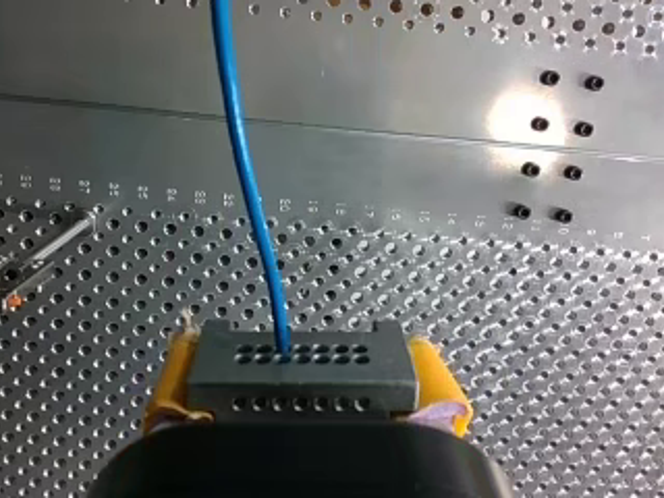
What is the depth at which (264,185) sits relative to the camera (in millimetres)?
436

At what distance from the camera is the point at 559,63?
1.402 feet

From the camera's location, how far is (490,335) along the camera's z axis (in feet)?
1.58

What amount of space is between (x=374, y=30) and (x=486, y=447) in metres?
0.33

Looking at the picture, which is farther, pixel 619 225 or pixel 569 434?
pixel 569 434

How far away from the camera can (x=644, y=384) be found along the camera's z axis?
0.50 m

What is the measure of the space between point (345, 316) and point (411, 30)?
0.20 meters

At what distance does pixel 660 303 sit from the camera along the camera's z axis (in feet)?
1.58

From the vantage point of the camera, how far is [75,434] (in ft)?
1.57

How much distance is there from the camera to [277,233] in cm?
44.6

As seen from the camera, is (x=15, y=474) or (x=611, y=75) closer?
(x=611, y=75)

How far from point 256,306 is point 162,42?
19.3 cm

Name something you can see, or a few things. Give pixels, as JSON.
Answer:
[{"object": "dark grey connector", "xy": [303, 366]}, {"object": "blue cable", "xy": [250, 177]}]

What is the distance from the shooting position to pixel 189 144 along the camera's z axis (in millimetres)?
425

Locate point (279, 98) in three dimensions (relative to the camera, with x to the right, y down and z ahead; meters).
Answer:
(-0.036, -0.101, 0.421)

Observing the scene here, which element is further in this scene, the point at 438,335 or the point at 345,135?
the point at 438,335

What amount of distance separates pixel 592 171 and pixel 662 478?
0.883 feet

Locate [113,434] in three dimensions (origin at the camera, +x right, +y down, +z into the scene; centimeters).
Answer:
(-17.3, 14.7, 48.2)
